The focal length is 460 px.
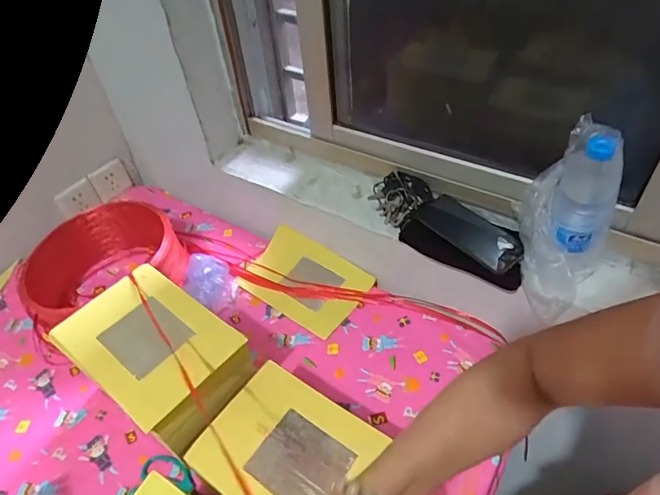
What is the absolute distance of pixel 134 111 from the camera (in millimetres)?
1009

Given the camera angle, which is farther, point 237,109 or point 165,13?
point 237,109

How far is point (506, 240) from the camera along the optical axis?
0.73 metres

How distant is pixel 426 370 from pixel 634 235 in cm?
35.5

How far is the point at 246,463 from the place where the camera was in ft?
1.80

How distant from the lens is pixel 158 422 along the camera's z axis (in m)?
0.54

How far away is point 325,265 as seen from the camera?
2.901 feet

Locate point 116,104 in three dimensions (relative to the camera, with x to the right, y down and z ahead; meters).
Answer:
(-0.476, -0.318, 1.024)

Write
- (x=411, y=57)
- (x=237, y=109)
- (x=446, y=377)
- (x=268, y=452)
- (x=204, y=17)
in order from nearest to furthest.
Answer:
(x=268, y=452), (x=446, y=377), (x=204, y=17), (x=237, y=109), (x=411, y=57)

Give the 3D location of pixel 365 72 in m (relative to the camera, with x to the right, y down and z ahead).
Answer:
(0.097, -0.477, 1.256)

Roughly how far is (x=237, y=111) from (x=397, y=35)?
40.2 centimetres

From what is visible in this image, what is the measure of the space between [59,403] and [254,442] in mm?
392

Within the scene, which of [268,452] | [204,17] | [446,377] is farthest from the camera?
[204,17]

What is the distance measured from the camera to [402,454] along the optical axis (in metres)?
0.31

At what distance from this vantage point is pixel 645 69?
2.349 feet

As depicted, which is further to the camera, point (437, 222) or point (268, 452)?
point (437, 222)

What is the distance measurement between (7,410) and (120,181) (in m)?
0.56

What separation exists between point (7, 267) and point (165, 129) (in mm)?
438

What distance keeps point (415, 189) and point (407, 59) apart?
0.48m

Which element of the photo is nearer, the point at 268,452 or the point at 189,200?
the point at 268,452

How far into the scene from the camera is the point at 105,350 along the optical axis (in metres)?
0.61

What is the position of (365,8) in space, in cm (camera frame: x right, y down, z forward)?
(8.1, -54.4, 104.6)

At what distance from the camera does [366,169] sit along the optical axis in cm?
85.5
